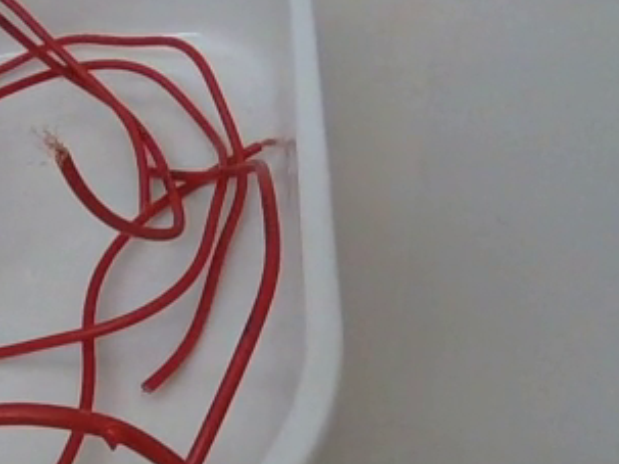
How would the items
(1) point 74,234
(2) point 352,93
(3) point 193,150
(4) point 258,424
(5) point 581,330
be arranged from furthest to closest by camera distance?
(2) point 352,93 > (3) point 193,150 > (1) point 74,234 > (5) point 581,330 > (4) point 258,424

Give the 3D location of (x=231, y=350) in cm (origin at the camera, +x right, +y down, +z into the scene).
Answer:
(-1.9, 2.9, 19.6)

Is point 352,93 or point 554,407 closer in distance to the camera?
point 554,407

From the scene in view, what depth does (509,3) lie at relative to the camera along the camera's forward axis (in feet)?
1.004

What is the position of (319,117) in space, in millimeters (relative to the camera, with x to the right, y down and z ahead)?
(1, -22, 161)

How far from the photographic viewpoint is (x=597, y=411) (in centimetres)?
18.7

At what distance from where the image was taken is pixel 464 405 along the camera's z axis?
0.189 meters

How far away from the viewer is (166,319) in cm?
20.5

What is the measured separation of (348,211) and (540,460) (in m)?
0.088

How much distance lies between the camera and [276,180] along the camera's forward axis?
0.767 ft

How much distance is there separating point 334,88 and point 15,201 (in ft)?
0.363

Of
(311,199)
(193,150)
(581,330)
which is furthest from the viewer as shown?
(193,150)

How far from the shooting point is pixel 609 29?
29.0cm

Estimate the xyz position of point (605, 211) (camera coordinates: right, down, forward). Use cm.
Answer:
(7.7, -0.5, 23.1)

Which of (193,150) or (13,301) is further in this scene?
(193,150)

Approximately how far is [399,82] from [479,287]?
3.55 inches

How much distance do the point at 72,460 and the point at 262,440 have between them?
44 millimetres

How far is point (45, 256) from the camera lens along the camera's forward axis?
22.4 centimetres

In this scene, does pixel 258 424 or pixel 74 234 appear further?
pixel 74 234

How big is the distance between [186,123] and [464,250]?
9.8 cm

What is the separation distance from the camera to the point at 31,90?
0.920 ft

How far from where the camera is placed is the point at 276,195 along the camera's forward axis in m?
0.230

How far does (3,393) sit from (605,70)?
8.17 inches
